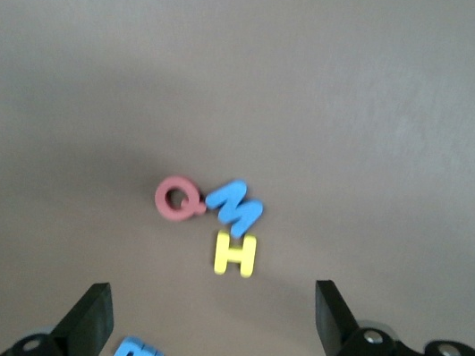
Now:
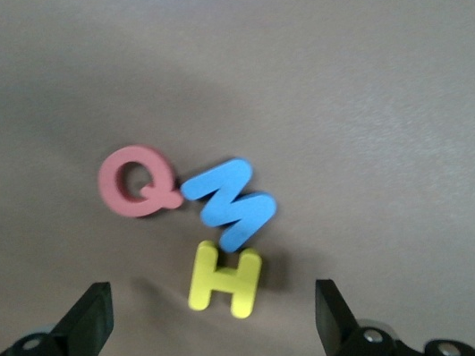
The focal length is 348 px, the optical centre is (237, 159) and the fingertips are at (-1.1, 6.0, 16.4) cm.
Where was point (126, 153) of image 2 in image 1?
[170, 181]
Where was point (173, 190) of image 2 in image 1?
[199, 203]
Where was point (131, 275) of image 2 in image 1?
[175, 255]
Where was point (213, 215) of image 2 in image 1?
[224, 216]
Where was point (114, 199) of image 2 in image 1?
[165, 210]
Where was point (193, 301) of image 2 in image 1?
[216, 269]
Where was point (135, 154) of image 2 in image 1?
[175, 181]
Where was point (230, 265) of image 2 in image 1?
[237, 245]
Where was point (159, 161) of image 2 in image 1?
[190, 185]
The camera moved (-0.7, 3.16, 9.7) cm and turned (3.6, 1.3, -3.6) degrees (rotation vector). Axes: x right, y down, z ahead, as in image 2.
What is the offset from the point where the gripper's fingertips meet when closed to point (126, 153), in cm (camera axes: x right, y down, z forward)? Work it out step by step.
In image 1: (170, 181)
Lens distortion: small
With the camera's turn undone = (170, 181) rotated by (-3.6, -1.3, 3.6) degrees = (159, 199)
Disparity in y = 199 - 153 = 46 px
Pixels from centre = 199 - 159 = 40 px
Depth = (focal length · move down - pixels from centre · move ahead) / disparity = (348 · 3.16 - 40 · 9.7) / 46 = (1099.68 - 388) / 46 = 711.68 / 46 = 15.5 cm
Right of the camera = (x - centre x) · depth / focal length = (126 - 237) · 15.5 / 348 = -4.9 cm
Down from the camera = (y - centre y) · depth / focal length = (153 - 159) · 15.5 / 348 = -0.3 cm
Offset = (right, down, depth) - fingertips = (-4.9, -0.3, 15.5) - (-1.1, 6.0, 16.4) = (-3.8, -6.3, -0.9) cm
Between the fingers? no
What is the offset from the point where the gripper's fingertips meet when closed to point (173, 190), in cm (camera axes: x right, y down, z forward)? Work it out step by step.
In image 1: (199, 203)
Lens distortion: small
With the camera's turn undone = (199, 203) rotated by (-3.6, -1.3, 3.6) degrees = (187, 223)
Disparity in y = 223 - 190 = 33 px
Pixels from centre = 223 - 159 = 64 px
Depth = (focal length · move down - pixels from centre · move ahead) / disparity = (348 · 3.16 - 64 · 9.7) / 33 = (1099.68 - 620.8) / 33 = 478.88 / 33 = 14.5 cm
Right of the camera = (x - centre x) · depth / focal length = (173 - 237) · 14.5 / 348 = -2.7 cm
Down from the camera = (y - centre y) · depth / focal length = (190 - 159) · 14.5 / 348 = 1.3 cm
Offset = (right, down, depth) - fingertips = (-2.7, 1.3, 14.5) - (-1.1, 6.0, 16.4) = (-1.6, -4.7, -1.9) cm
Between the fingers? no
